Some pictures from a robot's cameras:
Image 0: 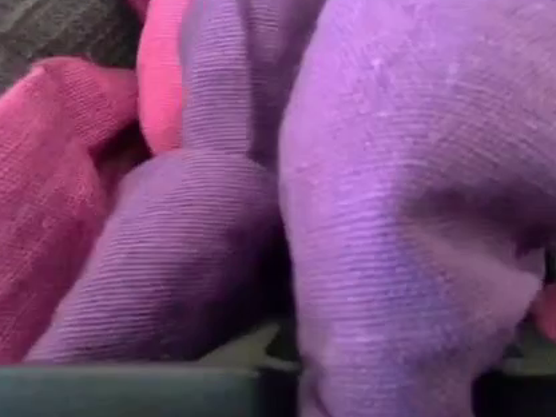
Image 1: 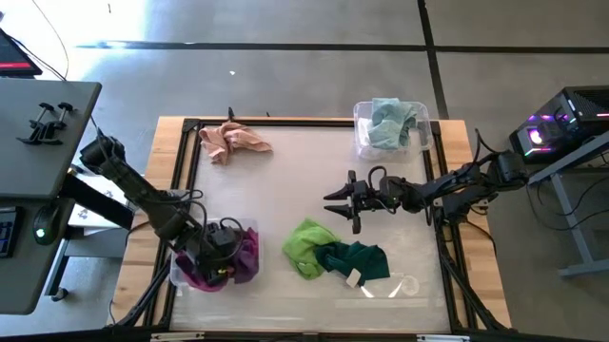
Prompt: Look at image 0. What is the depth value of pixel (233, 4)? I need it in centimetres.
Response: Approximately 8.4 cm

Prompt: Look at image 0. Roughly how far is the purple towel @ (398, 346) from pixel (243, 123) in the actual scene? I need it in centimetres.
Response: Approximately 5.3 cm

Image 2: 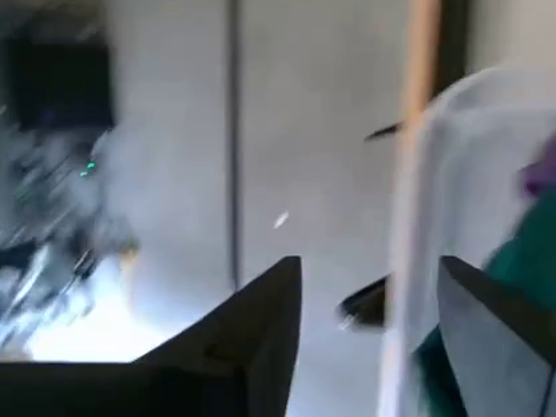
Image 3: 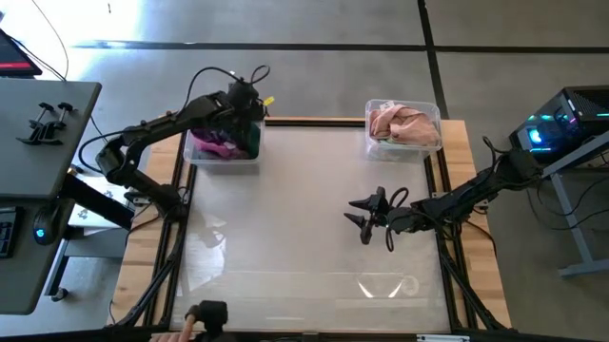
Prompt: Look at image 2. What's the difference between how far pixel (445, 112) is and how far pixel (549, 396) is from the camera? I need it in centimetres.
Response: Approximately 19.8 cm

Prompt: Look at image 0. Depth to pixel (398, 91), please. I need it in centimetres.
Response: Approximately 5.2 cm

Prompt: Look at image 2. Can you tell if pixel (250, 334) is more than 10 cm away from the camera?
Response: No

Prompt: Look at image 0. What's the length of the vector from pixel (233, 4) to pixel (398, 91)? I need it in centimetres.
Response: Approximately 4.7 cm

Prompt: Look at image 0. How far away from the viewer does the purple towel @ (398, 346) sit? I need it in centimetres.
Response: Approximately 5.1 cm

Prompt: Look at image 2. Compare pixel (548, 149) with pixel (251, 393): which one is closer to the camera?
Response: Pixel (251, 393)

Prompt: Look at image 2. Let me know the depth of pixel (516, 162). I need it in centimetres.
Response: Approximately 23.5 cm

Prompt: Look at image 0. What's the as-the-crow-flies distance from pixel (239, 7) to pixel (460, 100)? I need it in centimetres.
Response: Approximately 5.2 cm

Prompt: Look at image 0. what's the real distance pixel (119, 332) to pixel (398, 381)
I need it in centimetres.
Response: Approximately 4.5 cm

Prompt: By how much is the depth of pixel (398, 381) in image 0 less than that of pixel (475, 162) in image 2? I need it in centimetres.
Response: 20.2 cm

